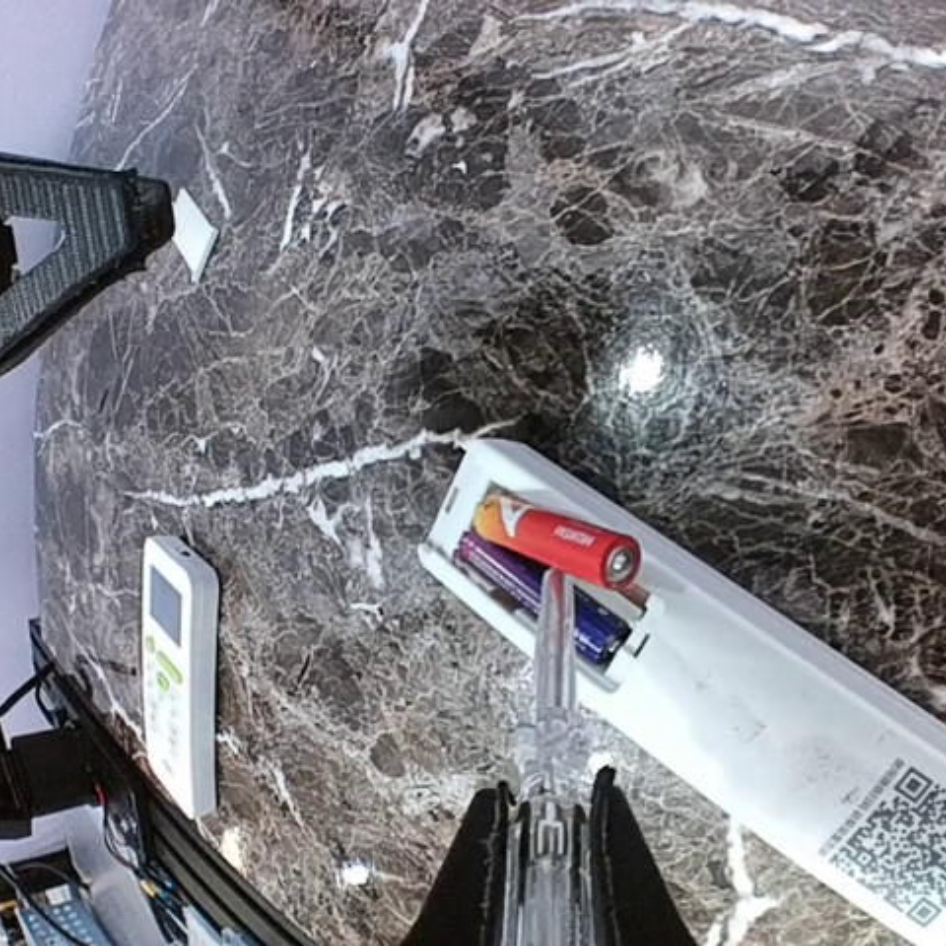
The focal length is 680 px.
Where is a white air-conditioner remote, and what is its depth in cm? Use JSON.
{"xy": [182, 586], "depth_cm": 25.6}
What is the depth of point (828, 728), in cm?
10.7
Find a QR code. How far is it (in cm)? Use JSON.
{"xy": [917, 848], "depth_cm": 9.6}
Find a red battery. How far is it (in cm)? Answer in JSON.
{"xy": [602, 556], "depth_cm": 11.8}
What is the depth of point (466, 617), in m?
0.183
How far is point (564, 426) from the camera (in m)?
0.163
